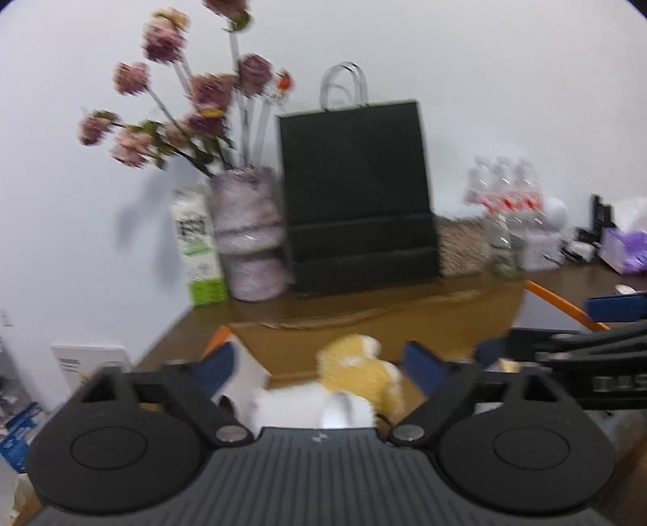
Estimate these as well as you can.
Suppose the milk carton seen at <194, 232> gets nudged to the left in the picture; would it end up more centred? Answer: No
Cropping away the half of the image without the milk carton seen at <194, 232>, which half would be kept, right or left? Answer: Left
